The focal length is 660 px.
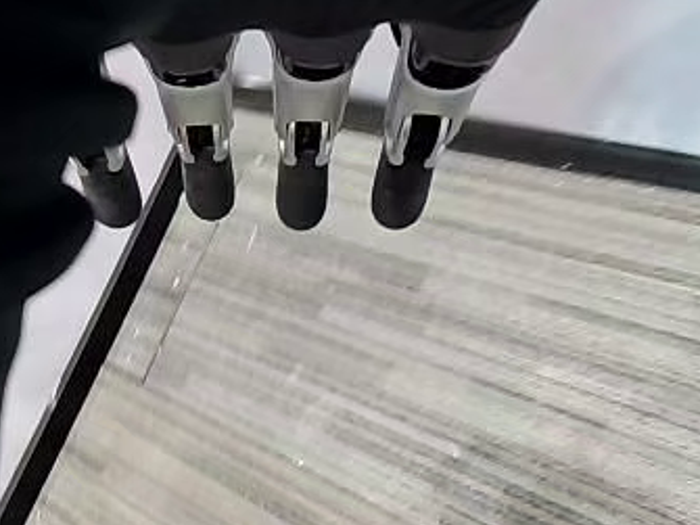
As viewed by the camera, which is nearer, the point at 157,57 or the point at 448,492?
the point at 157,57

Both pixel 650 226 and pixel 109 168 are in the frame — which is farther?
pixel 650 226

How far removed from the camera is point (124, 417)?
0.836 meters

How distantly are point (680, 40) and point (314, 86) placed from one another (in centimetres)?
49.8

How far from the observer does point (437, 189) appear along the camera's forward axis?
790 millimetres

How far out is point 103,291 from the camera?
0.787 metres

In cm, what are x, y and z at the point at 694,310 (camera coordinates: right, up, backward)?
(31.4, -4.7, -66.4)

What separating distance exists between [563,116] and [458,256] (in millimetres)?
171

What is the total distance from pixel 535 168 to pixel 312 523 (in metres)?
0.456

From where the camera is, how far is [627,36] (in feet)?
1.859

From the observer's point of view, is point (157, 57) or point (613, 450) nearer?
point (157, 57)

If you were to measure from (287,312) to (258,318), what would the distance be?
4.1 centimetres

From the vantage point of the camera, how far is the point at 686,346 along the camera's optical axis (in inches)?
25.85

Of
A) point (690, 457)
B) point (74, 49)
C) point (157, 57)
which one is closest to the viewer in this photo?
point (74, 49)

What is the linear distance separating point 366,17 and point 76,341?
2.508 ft

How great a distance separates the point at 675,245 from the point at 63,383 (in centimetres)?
68.7

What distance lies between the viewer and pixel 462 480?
67.4 centimetres

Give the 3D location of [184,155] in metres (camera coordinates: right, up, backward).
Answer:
(-0.043, 0.028, -0.169)

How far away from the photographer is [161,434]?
80.9 cm

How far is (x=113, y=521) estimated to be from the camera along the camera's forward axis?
31.05 inches

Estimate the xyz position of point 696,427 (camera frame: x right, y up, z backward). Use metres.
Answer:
(0.304, -0.149, -0.630)

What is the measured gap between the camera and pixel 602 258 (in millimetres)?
706

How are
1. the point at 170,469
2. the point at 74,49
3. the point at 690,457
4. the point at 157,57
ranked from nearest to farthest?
the point at 74,49, the point at 157,57, the point at 690,457, the point at 170,469
